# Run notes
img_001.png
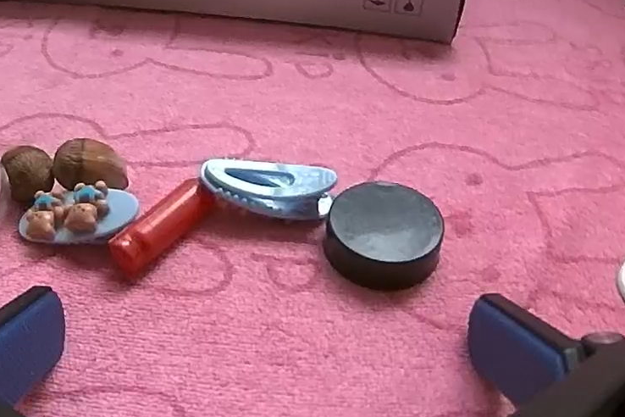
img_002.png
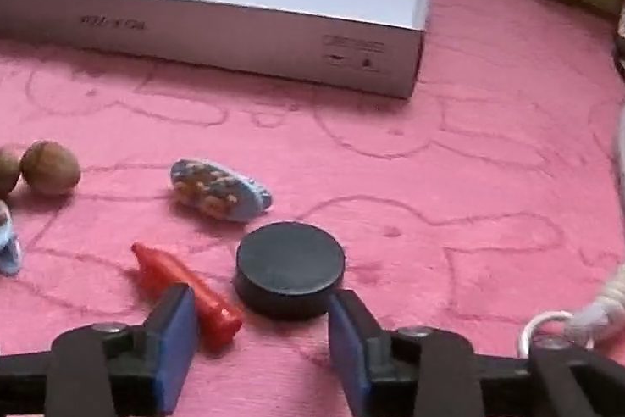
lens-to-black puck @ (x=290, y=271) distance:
7 inches
